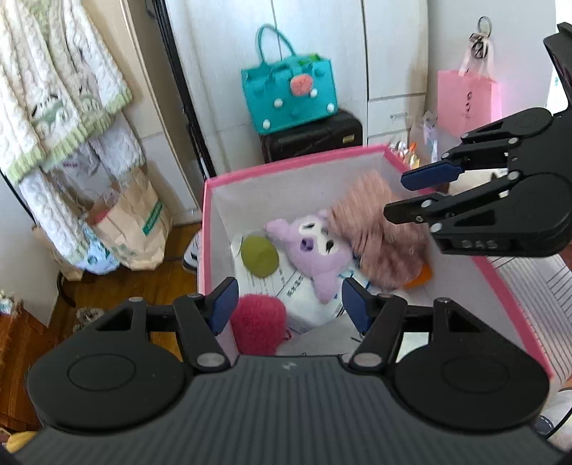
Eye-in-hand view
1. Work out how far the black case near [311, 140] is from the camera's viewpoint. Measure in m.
Roughly 0.857 m from the viewpoint.
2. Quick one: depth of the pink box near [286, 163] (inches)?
Depth: 10.9 in.
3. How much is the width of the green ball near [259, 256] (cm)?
Looks like 4.1 cm.
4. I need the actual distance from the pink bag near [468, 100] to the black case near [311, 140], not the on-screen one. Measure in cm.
I get 63.0 cm.
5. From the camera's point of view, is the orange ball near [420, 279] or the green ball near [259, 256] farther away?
It's the green ball.
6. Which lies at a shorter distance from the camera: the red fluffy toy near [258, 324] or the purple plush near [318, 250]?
The red fluffy toy, it seems.
